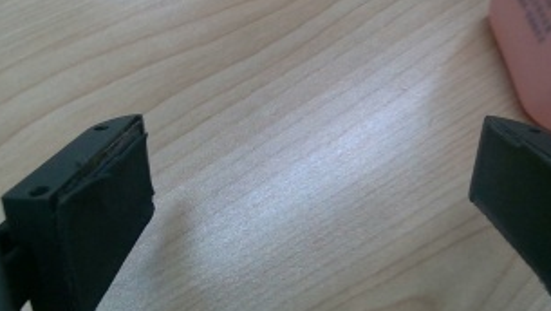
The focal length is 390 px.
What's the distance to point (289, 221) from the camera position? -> Somewhere near 4.7 in.
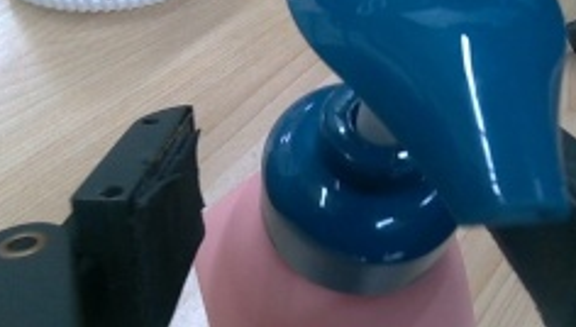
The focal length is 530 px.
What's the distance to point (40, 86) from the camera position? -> Somewhere near 10.5 in.
